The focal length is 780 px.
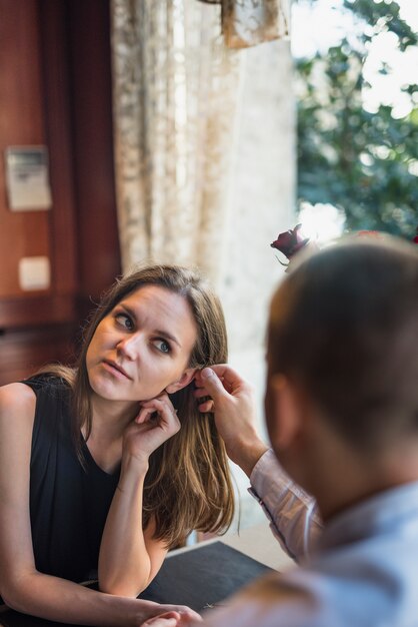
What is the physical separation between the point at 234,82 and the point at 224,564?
186cm

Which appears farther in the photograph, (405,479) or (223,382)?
(223,382)

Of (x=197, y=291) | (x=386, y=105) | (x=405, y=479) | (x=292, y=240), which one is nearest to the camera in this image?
(x=405, y=479)

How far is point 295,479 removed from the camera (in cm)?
73

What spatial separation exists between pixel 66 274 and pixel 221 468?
2123mm

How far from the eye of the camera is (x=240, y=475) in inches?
119

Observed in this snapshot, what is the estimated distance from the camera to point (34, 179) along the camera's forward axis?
11.2 ft

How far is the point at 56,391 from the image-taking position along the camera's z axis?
5.18ft

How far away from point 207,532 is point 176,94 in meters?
1.78

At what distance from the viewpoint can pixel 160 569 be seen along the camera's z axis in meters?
1.51

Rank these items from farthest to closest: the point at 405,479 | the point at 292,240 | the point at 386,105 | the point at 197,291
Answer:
the point at 386,105 → the point at 197,291 → the point at 292,240 → the point at 405,479

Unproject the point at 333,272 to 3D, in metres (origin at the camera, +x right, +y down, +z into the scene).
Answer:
(0.11, -0.04, 0.68)

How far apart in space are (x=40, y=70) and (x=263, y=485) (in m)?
2.72

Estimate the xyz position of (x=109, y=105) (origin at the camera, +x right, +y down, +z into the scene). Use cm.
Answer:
(-42, -88, 330)

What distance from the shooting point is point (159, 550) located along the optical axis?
1512 mm

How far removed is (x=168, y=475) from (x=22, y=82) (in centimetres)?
231

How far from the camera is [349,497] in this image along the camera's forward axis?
0.68m

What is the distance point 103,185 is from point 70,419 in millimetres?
1987

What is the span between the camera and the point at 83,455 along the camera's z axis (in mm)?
1560

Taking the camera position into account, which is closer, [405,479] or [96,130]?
[405,479]

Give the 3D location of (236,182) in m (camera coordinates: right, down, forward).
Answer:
(0.11, -0.54, 3.25)

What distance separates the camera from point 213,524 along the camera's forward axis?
162cm

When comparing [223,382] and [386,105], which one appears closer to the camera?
[223,382]
